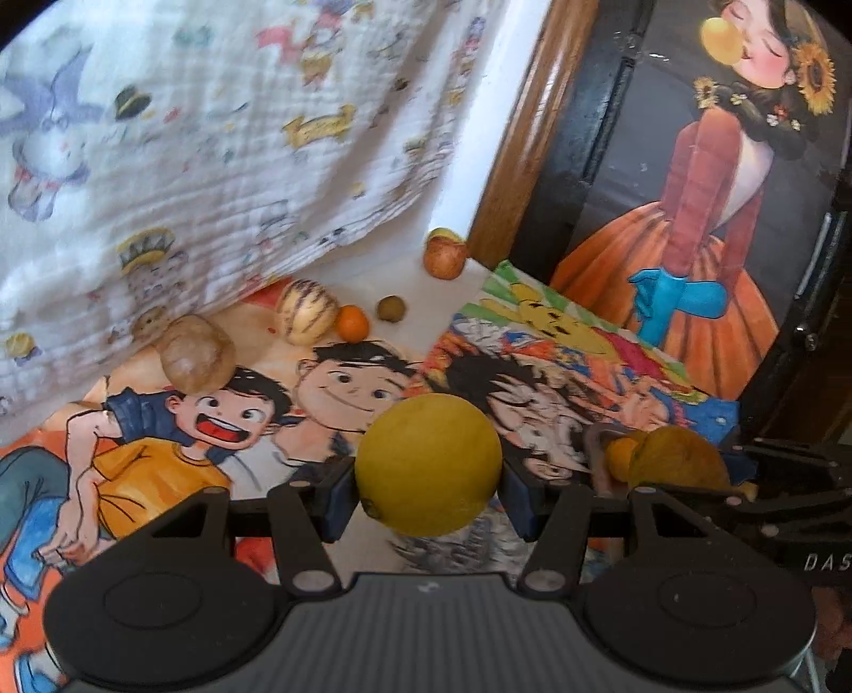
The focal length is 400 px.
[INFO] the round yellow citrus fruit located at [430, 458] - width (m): 0.05
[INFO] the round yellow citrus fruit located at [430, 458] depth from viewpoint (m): 0.12
